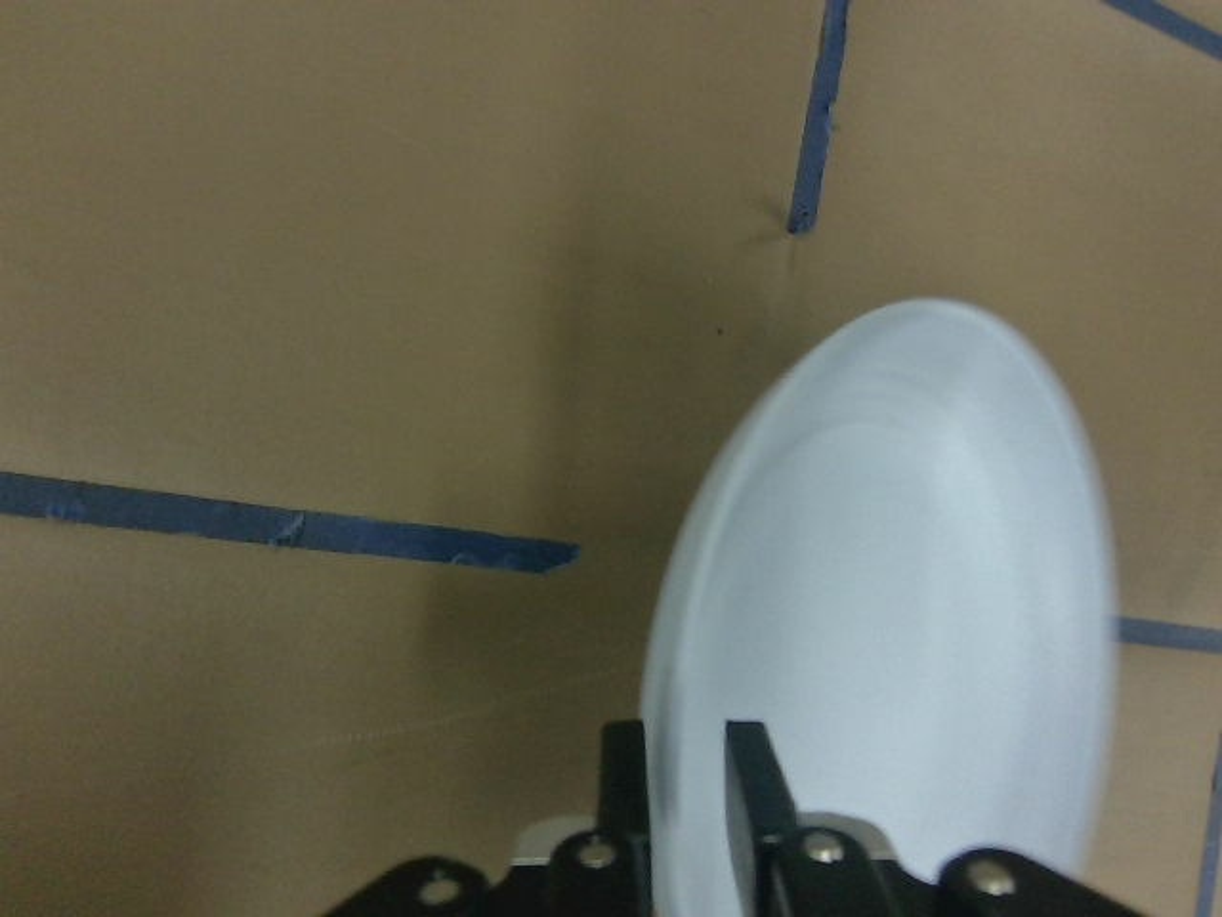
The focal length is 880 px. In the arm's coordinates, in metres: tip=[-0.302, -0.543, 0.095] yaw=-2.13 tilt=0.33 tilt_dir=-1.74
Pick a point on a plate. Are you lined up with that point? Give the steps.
Plate: at (888, 591)
Where the gripper would land: (682, 777)
Gap right in the image: about 0.083 m
Gap up in the image: about 0.024 m
Image right, in the arm's axes = (cos(yaw), sin(yaw)) = (cos(-2.13), sin(-2.13)) = (-0.531, -0.848)
Image up, in the arm's axes = (-sin(yaw), cos(yaw)) = (0.848, -0.531)
Move = gap right * image right + gap up * image up = 0.083 * (-0.531, -0.848) + 0.024 * (0.848, -0.531) = (-0.024, -0.083) m
New position = tip + move = (-0.302, -0.543) + (-0.024, -0.083) = (-0.326, -0.626) m
Distance to move = sqrt((-0.024)^2 + (-0.083)^2) = 0.086 m
Lined up (within 0.02 m)? 0.086 >= 0.02, so no
